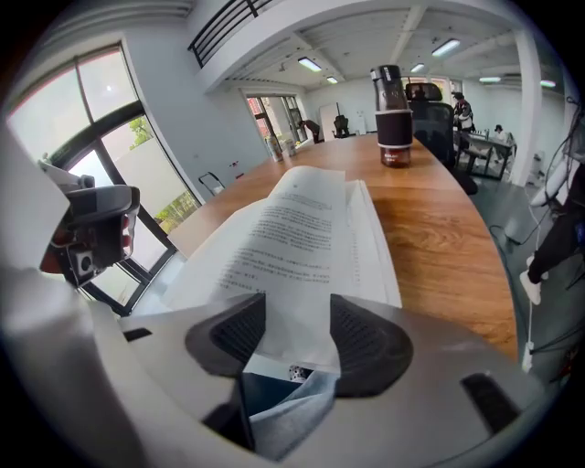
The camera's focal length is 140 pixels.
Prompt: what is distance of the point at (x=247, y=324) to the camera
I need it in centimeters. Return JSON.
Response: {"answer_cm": 7.2}

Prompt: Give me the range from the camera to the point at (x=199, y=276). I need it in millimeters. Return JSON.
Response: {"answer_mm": 168}

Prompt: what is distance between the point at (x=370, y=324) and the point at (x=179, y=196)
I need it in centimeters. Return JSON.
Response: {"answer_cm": 320.5}

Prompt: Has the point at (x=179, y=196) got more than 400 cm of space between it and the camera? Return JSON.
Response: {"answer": false}

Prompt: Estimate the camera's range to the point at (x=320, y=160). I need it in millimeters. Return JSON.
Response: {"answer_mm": 528}

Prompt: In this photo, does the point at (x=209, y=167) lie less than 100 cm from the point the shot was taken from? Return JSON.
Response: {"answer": false}

